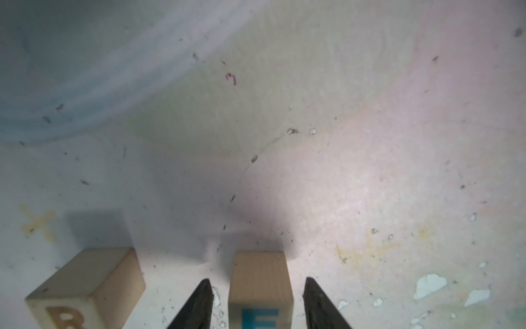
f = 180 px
What is the depth value of the block seen at (88, 296)?
a. 8 centimetres b. 6 centimetres
Answer: a.
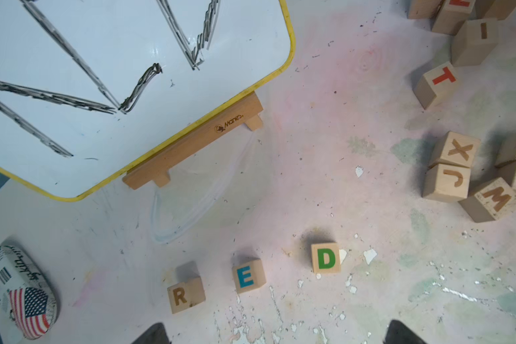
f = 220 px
What is the depth value of the pale wooden letter block seen at (439, 83)?
a. 81 centimetres b. 24 centimetres c. 44 centimetres
Answer: b.
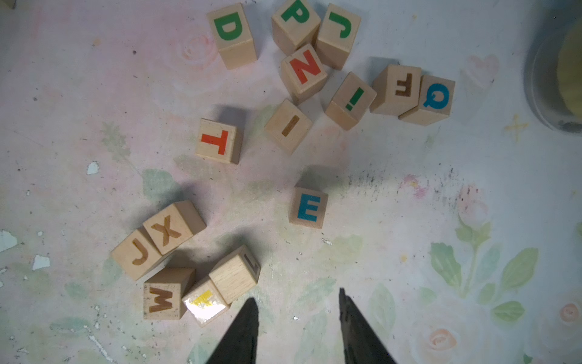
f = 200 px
What is the depth value of the pale wooden letter block seen at (166, 286)?
a. 3 centimetres b. 17 centimetres c. 5 centimetres d. 10 centimetres
Answer: b.
